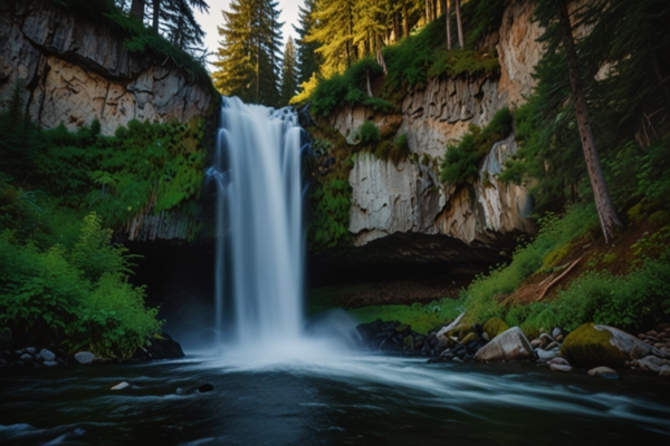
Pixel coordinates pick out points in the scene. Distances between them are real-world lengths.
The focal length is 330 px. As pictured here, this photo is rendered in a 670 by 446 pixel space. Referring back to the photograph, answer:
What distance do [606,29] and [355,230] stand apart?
11624 mm

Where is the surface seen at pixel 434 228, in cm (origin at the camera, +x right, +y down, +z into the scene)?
(479, 24, 1595)

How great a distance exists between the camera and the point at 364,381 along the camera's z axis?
612 cm

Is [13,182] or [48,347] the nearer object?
[48,347]

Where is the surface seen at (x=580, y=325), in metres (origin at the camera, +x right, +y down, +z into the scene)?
(5.29, 2.20, 7.18)

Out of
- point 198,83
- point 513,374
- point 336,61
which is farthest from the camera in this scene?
point 336,61

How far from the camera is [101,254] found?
384 inches

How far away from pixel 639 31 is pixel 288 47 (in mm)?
40696

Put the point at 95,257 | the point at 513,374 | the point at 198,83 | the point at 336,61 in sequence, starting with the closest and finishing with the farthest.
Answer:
the point at 513,374
the point at 95,257
the point at 198,83
the point at 336,61

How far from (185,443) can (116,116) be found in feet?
53.3

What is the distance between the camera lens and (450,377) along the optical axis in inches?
245

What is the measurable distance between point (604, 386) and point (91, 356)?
9.78 m

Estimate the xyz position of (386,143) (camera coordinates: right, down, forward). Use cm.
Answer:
(268, -413, 1720)

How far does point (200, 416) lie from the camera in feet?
11.8

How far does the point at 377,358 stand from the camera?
10.1 metres

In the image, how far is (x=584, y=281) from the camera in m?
7.41

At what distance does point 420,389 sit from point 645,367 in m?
3.79

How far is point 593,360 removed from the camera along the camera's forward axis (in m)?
6.03

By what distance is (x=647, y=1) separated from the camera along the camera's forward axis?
7484 millimetres

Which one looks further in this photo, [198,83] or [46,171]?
[198,83]

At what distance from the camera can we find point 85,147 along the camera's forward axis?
1415 cm

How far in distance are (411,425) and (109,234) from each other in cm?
1101
